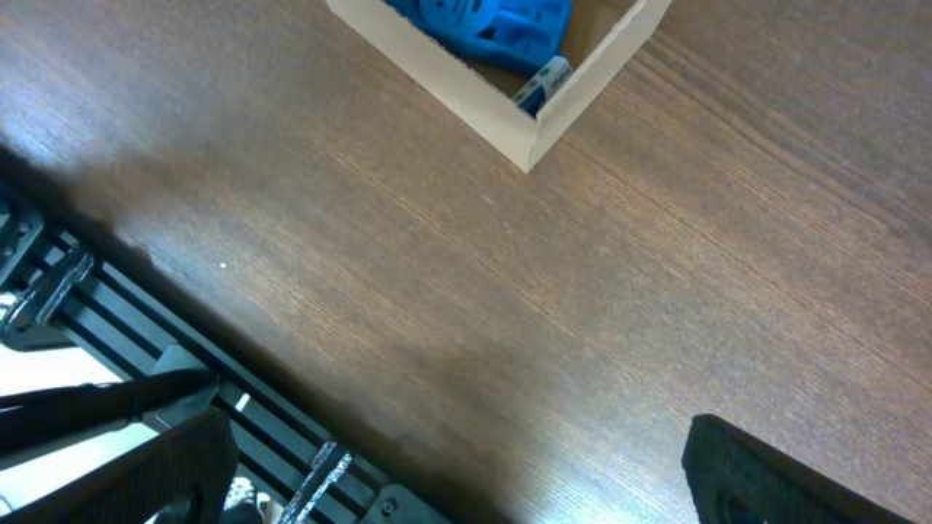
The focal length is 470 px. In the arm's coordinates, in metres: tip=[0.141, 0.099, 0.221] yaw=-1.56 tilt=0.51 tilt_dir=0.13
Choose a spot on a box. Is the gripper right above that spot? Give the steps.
Box: at (600, 21)
Spot straight below the gripper: (485, 336)
Gap right in the image: about 0.080 m
Gap up in the image: about 0.224 m
Image right, in the arm's axes = (cos(yaw), sin(yaw)) = (cos(-1.56), sin(-1.56)) = (0.011, -1.000)
Image up, in the arm's axes = (-sin(yaw), cos(yaw)) = (1.000, 0.011)
Move = gap right * image right + gap up * image up = 0.080 * (0.011, -1.000) + 0.224 * (1.000, 0.011) = (0.225, -0.078) m
Goal = tip + move = (0.141, 0.099) + (0.225, -0.078) = (0.366, 0.021) m
Distance to move = sqrt(0.225^2 + (-0.078)^2) = 0.238 m
Lined up (within 0.02 m)? 0.238 >= 0.02, so no
